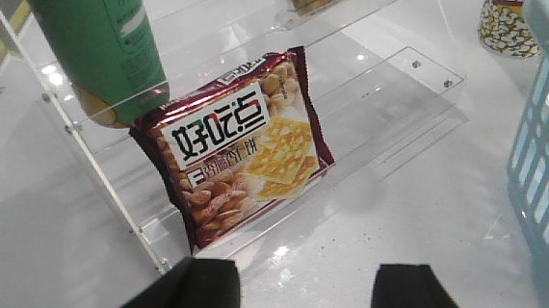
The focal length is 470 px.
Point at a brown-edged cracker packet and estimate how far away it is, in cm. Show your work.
Position in the image: (236, 147)
Edges: (166, 185), (313, 108)
Apparent span = sqrt((313 - 166)^2 + (185 - 108)^2) = 166 px
Physical span ≈ 13.4 cm
Distance = focal length * physical span / apparent span = 470 * 13.4 / 166 = 37.9 cm
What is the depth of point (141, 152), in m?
0.48
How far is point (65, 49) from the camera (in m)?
0.30
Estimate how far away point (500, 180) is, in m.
0.44
